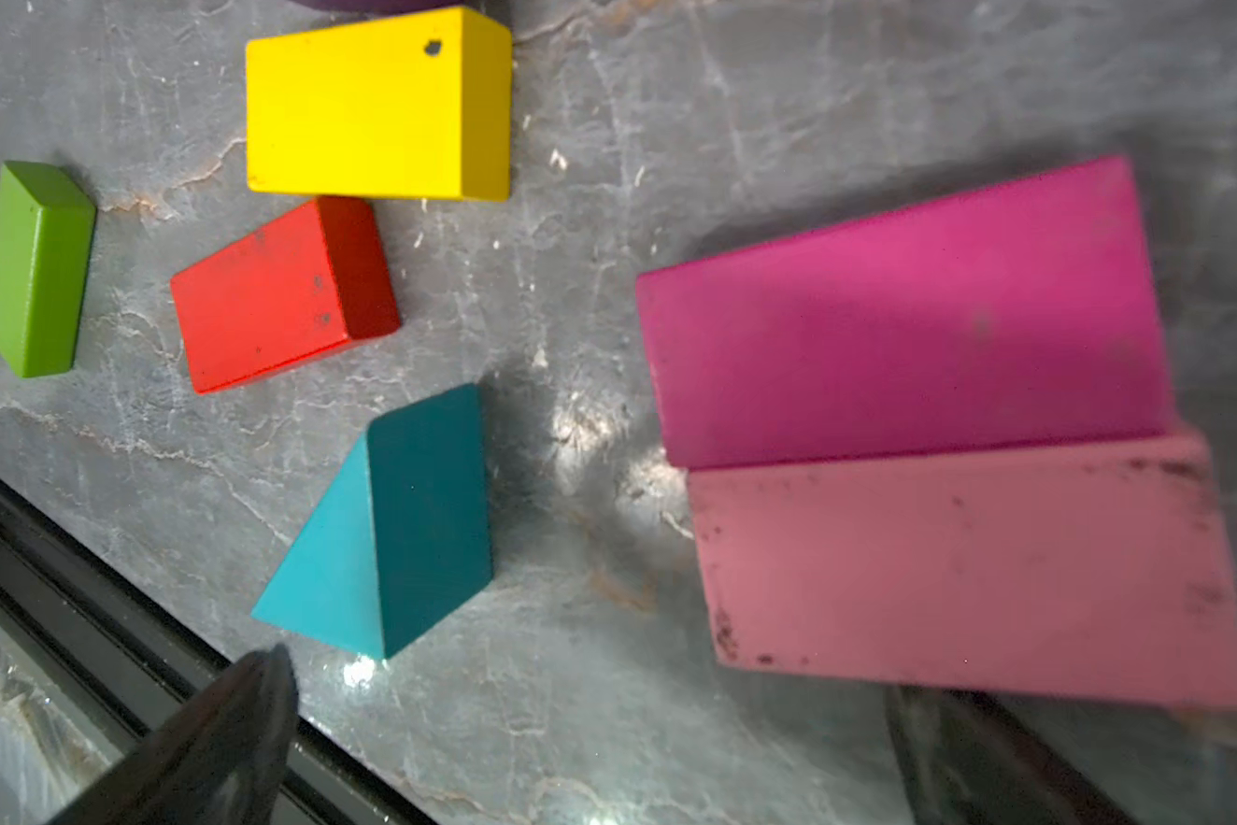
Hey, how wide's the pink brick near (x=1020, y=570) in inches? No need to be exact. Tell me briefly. 1 inch
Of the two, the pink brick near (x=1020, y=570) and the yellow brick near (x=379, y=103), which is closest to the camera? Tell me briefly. The pink brick, it seems.
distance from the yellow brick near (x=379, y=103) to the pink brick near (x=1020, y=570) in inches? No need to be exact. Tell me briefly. Estimated: 5 inches.
